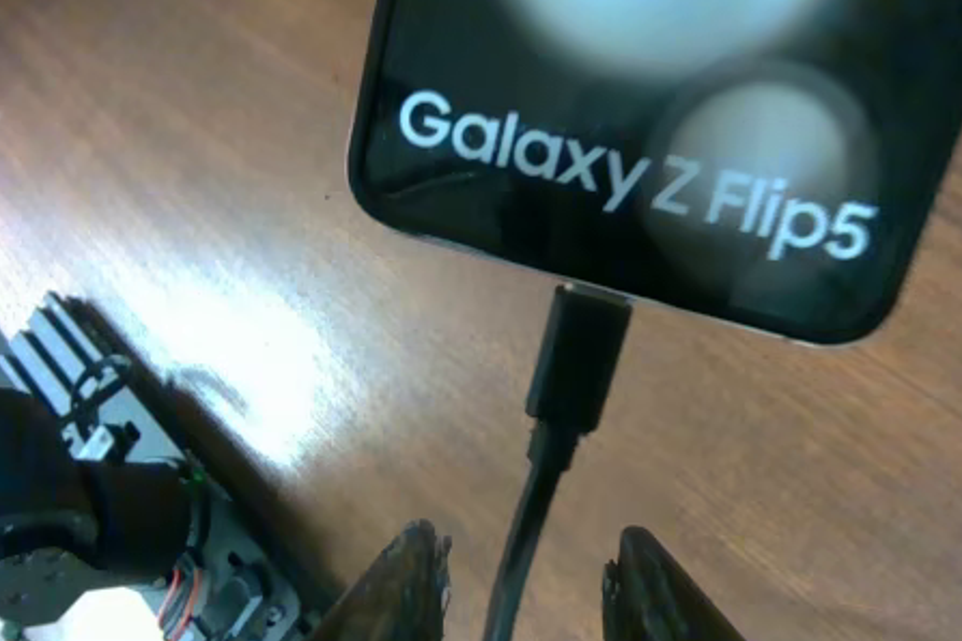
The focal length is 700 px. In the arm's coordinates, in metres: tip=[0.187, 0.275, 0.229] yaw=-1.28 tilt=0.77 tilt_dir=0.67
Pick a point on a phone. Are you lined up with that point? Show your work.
Phone: pixel (670, 89)
Spot straight below the gripper: (715, 519)
Gap right in the picture: about 0.025 m (measured parallel to the ground, though from here the point appears left of the landing spot)
Gap up in the picture: about 0.054 m
Picture right, in the arm's axes = (cos(yaw), sin(yaw)) = (cos(-1.28), sin(-1.28)) = (0.287, -0.958)
Picture up, in the arm's axes = (-sin(yaw), cos(yaw)) = (0.958, 0.287)
Move = gap right * picture right + gap up * picture up = 0.025 * (0.287, -0.958) + 0.054 * (0.958, 0.287) = (0.059, -0.008) m
New position = tip + move = (0.187, 0.275) + (0.059, -0.008) = (0.246, 0.267) m
Length of the move = sqrt(0.059^2 + (-0.008)^2) = 0.060 m
Lined up (within 0.02 m)? 0.060 >= 0.02, so no
